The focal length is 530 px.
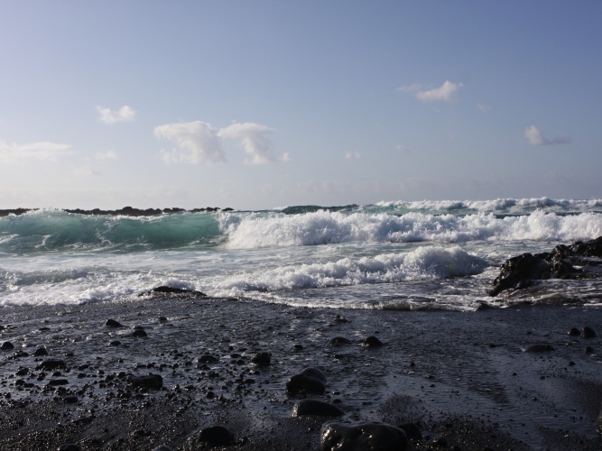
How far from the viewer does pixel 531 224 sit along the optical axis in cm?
2321

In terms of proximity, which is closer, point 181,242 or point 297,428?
point 297,428

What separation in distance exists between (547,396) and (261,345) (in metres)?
3.13

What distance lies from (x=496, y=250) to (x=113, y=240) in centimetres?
1586

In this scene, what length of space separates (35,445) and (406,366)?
3.16m

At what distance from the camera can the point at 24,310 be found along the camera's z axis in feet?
29.6

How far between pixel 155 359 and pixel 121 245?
17695 millimetres

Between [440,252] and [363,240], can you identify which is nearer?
[440,252]

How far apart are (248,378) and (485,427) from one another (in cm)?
209

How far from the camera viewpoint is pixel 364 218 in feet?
80.5

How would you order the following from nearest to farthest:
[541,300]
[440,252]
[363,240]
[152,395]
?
1. [152,395]
2. [541,300]
3. [440,252]
4. [363,240]

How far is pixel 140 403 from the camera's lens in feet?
13.7

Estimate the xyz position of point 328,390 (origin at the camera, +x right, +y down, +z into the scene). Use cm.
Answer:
(22, 136, 439)

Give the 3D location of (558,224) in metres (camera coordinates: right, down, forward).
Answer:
(10.80, -0.06, 22.29)

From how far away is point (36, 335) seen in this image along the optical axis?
6954 millimetres

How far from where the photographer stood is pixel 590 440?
327 cm

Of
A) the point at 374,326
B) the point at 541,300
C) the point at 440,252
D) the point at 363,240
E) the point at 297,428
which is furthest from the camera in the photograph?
the point at 363,240

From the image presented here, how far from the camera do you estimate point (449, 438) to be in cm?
338

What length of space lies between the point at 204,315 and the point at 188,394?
3811mm

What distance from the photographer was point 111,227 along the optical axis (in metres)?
24.5

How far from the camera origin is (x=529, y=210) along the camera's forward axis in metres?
33.5

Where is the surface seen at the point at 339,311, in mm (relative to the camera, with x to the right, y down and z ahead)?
(604, 1343, 8272)

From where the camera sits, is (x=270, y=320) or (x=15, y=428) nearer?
(x=15, y=428)
